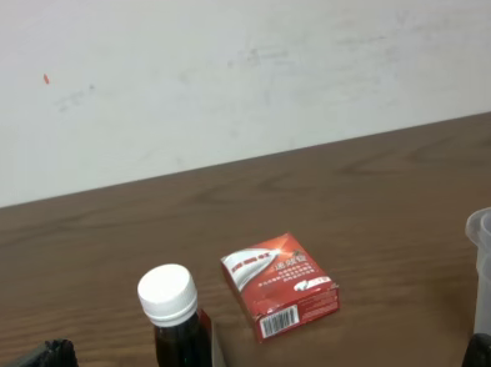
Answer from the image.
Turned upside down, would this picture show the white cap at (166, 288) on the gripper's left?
No.
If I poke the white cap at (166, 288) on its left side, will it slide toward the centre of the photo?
Yes.
